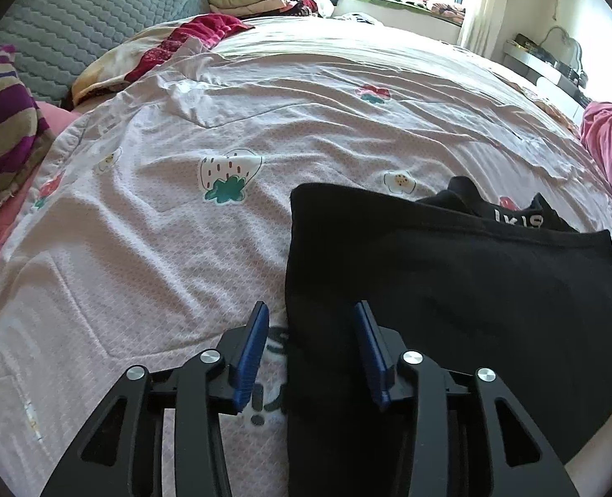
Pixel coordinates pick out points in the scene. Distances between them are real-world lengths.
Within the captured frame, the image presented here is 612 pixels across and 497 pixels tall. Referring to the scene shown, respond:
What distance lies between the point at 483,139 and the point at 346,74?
248mm

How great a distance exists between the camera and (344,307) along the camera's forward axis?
0.124 meters

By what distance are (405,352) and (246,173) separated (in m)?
0.179

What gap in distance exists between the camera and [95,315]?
5.15 inches

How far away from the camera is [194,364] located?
0.071 metres

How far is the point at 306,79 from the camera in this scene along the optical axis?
0.336 metres

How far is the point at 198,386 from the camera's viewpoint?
0.205 ft

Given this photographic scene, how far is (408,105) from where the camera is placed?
1.021 feet

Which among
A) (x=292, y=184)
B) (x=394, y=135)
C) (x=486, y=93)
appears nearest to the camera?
(x=292, y=184)

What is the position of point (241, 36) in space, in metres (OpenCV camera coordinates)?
(-0.220, -0.715, 0.626)

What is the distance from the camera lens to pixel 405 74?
14.60 inches

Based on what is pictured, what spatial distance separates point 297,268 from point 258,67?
413 millimetres

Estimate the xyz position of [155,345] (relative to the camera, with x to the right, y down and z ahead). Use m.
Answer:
(-0.092, 0.059, 0.128)

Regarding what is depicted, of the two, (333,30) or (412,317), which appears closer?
(412,317)

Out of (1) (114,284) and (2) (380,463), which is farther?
(1) (114,284)

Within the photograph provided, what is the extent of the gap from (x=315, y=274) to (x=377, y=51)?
0.709 meters

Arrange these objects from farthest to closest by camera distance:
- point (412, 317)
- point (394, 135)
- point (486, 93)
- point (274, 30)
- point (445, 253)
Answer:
1. point (274, 30)
2. point (486, 93)
3. point (394, 135)
4. point (445, 253)
5. point (412, 317)

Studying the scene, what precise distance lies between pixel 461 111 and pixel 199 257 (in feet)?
1.439

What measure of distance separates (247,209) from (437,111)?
32.4cm

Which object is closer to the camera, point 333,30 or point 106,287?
point 106,287

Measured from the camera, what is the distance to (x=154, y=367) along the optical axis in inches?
4.70

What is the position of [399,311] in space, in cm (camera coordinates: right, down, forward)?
(4.7, 3.2, 12.0)

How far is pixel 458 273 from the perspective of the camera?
0.427 feet
